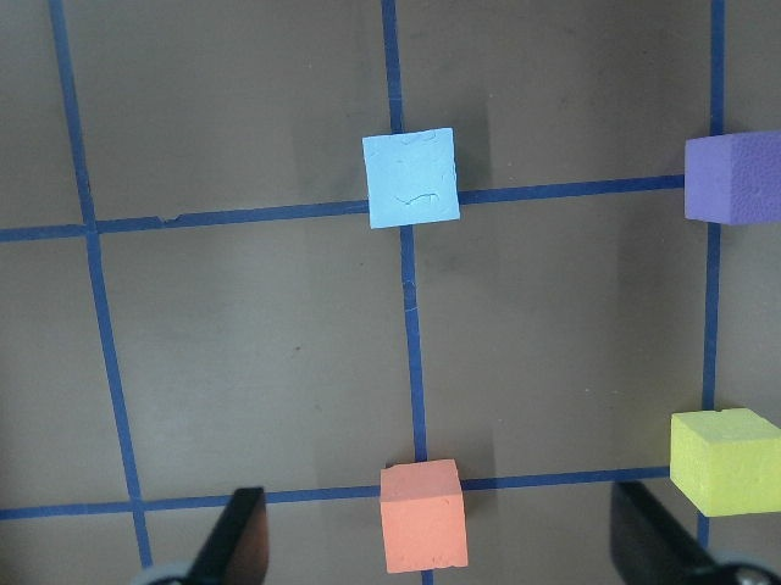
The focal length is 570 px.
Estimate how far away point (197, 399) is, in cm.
46.3
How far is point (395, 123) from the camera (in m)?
0.42
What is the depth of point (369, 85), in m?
0.42
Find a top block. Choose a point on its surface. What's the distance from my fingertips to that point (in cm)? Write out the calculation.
Where the fingertips would meet: pixel (434, 496), depth ≈ 16.0 cm
Top block: pixel (734, 170), depth ≈ 36.5 cm
Ahead = object depth - fingertip depth = 36.5 - 16.0 = 20.5 cm
Right of the fingertips ≈ 20.8 cm
Down from the fingertips ≈ -13.7 cm
Total distance = √(ahead² + right² + down²) = √(20.5² + 20.8² + (-13.7)²) = 32.3 cm
